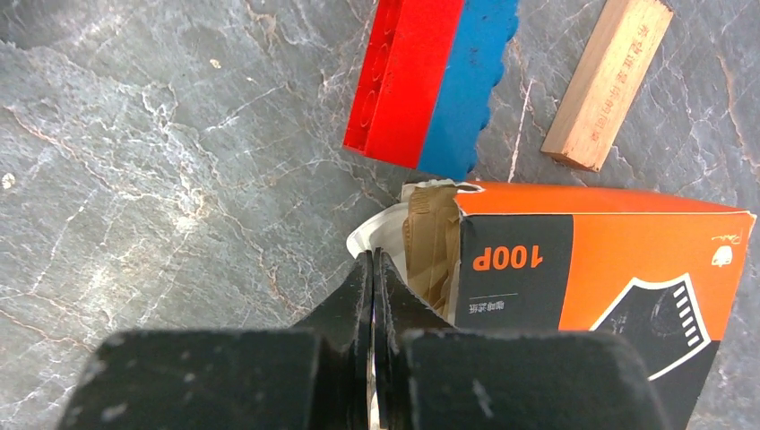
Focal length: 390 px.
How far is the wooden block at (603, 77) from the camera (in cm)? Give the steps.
Actual size ≈ 2.8 cm
Opposite edges: (578, 66), (636, 93)
Size in pixels = √((636 − 578)² + (93 − 66)²) = 64 px
Depth = focal length × actual size / size in pixels = 390 × 2.8 / 64 = 17.1 cm
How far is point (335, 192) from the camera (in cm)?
15.5
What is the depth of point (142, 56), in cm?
12.4
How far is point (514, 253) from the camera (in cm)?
12.6
